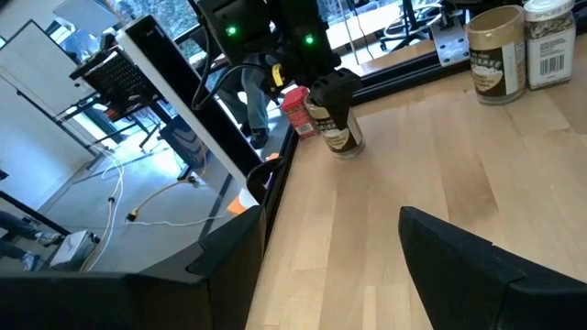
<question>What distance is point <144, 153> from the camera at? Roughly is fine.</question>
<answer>3.9 m</answer>
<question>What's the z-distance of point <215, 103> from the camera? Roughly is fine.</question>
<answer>1.3 m</answer>
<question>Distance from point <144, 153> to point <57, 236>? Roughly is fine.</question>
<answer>1.4 m</answer>
